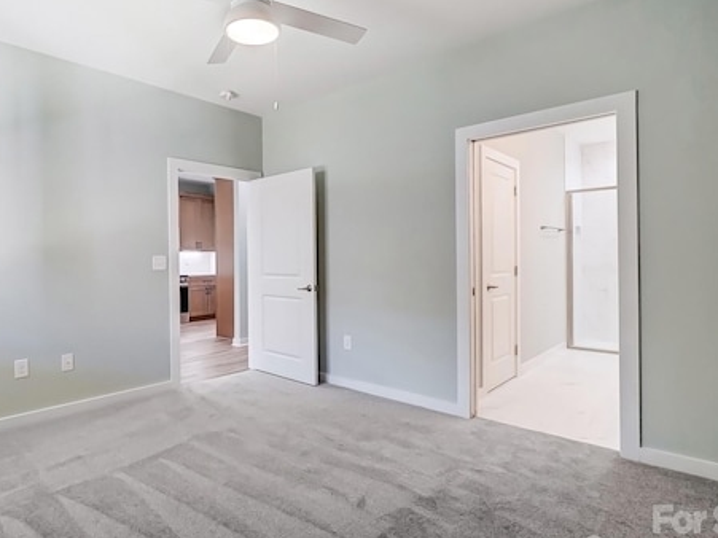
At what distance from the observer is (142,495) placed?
2.10 m

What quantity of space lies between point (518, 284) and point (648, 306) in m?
1.80

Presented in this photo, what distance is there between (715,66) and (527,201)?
7.89 ft

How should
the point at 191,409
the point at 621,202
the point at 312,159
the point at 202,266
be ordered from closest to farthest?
the point at 621,202 < the point at 191,409 < the point at 312,159 < the point at 202,266

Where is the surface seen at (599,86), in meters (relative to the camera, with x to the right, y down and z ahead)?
(1.42, -1.10, 2.81)

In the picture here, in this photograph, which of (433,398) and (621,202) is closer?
(621,202)

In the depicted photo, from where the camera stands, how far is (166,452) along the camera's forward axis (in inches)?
102

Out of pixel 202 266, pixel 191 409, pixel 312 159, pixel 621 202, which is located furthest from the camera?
pixel 202 266

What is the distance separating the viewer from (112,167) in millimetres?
3442

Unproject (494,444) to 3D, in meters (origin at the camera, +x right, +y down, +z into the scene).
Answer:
(0.83, 1.10, 2.90)

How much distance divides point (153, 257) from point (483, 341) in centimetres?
293

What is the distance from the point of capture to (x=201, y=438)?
281 cm

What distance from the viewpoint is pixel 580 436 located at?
122 inches

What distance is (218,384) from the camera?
13.3ft

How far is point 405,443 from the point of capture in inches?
113

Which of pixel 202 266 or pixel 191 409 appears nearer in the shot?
pixel 191 409

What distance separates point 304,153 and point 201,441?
2795 millimetres

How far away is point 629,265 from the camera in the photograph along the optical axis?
2741 millimetres

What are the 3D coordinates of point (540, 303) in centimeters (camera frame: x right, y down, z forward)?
(201, 38, 527)

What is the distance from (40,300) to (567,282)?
19.5 ft

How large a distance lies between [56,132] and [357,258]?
2.63m

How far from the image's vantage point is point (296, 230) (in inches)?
164
